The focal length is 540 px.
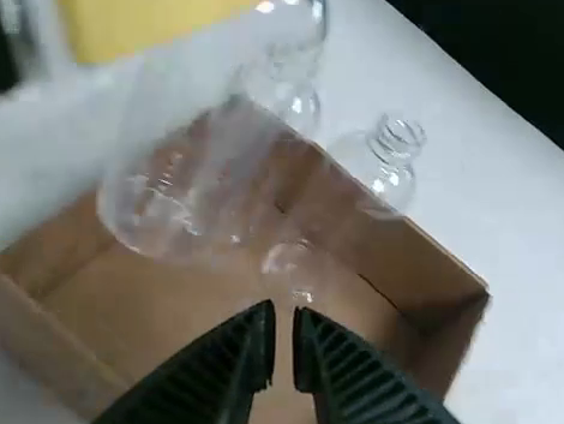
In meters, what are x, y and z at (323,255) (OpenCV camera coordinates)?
(0.026, 0.028, 0.343)

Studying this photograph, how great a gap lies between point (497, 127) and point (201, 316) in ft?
1.215

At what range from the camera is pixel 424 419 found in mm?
87

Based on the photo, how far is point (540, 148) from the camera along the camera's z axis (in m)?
0.530

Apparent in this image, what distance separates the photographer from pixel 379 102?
47.5 cm

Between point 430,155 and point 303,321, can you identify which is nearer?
point 303,321

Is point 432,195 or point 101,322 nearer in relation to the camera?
point 101,322

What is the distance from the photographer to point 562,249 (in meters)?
0.450

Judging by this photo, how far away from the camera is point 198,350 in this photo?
0.379ft

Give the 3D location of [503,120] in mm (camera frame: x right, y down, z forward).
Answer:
(221, -91, 534)

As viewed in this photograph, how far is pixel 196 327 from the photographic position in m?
0.284

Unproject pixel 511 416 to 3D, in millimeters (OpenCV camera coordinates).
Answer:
(144, 128, 328)

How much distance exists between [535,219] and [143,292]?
0.340m

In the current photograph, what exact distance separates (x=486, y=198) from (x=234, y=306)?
0.841ft

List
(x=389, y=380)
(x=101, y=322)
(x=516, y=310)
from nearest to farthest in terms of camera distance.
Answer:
1. (x=389, y=380)
2. (x=101, y=322)
3. (x=516, y=310)

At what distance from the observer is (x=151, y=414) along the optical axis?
0.311ft

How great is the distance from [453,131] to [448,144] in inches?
0.81

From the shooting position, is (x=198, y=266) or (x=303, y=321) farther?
(x=198, y=266)

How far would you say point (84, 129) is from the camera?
0.329 meters

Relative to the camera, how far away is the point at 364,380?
10.0 cm

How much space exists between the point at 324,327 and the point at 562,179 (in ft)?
1.547

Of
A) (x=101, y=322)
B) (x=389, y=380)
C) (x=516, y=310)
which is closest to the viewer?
(x=389, y=380)

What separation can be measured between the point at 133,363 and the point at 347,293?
0.437 feet
